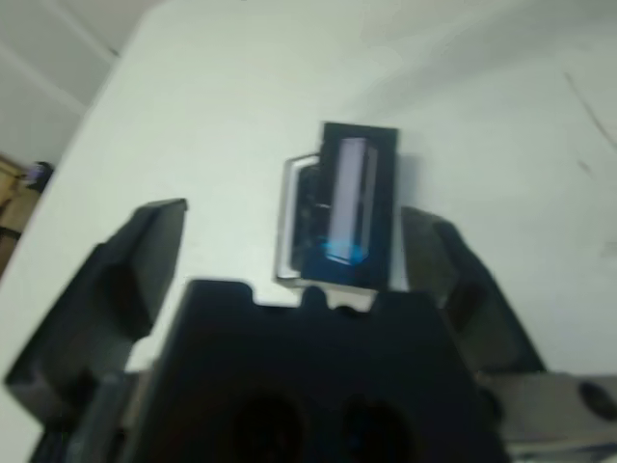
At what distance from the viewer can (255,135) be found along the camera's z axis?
0.30 meters

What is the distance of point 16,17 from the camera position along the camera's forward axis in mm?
1843

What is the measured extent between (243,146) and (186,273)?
14.5 centimetres

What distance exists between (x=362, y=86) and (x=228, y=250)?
19.4cm

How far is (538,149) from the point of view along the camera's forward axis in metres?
0.17

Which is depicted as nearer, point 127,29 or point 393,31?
point 393,31

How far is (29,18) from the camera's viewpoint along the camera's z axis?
190.2cm

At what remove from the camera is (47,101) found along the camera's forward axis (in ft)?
6.81

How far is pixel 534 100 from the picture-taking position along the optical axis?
0.600 ft

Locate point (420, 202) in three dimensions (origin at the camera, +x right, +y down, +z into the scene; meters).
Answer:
(0.087, -0.021, 0.192)

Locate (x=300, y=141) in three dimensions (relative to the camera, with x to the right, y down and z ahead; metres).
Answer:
(0.008, -0.087, 0.270)

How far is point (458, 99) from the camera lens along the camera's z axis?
0.21 meters

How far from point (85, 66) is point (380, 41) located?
286.4cm

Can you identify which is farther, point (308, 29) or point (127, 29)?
point (127, 29)

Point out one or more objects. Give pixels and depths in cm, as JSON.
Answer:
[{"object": "lid", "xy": [351, 207], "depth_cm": 17.6}]

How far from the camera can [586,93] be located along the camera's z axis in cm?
16.8

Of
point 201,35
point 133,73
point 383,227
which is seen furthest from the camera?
point 133,73

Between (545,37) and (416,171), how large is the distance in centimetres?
13.4
